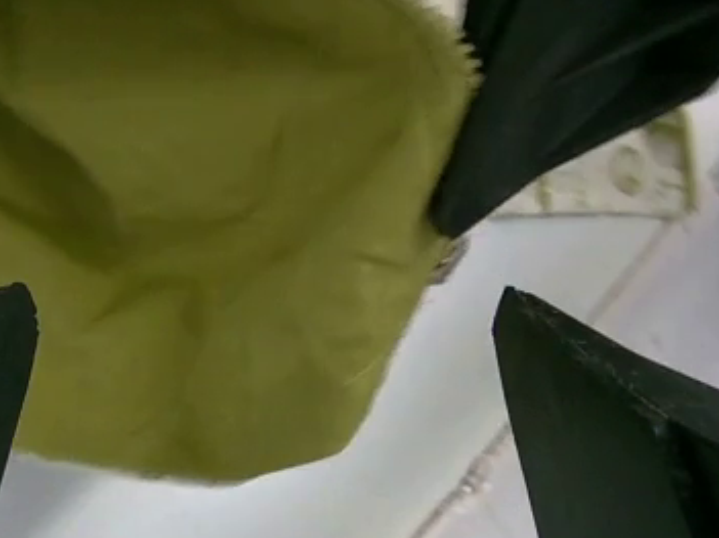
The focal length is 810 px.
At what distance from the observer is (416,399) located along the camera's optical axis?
0.426 meters

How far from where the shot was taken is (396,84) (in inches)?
7.35

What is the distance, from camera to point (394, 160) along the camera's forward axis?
18.8cm

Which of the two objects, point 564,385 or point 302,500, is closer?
point 564,385

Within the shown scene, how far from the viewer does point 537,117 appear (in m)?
0.183

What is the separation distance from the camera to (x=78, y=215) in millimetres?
287

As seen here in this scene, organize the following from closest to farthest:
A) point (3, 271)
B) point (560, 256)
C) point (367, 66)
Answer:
point (367, 66), point (3, 271), point (560, 256)

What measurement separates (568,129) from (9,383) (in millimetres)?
137

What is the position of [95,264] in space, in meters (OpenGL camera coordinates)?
(-0.096, 0.002, -0.284)

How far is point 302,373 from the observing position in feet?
0.666

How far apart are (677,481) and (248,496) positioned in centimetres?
31.1

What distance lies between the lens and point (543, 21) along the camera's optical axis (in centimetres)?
16.8

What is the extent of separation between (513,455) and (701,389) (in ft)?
1.191

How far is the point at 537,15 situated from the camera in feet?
0.552

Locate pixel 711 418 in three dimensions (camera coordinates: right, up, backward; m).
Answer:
(0.038, -0.016, -0.091)

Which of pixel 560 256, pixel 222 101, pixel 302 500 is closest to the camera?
pixel 222 101

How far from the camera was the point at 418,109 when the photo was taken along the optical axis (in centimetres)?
18.3

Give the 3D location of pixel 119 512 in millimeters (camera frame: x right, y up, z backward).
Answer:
(-102, -103, -340)

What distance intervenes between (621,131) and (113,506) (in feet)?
0.842

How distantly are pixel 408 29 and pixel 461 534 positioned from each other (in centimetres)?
32.0

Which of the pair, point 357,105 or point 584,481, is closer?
point 584,481

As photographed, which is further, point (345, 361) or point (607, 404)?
point (345, 361)

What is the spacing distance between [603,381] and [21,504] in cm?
28.4
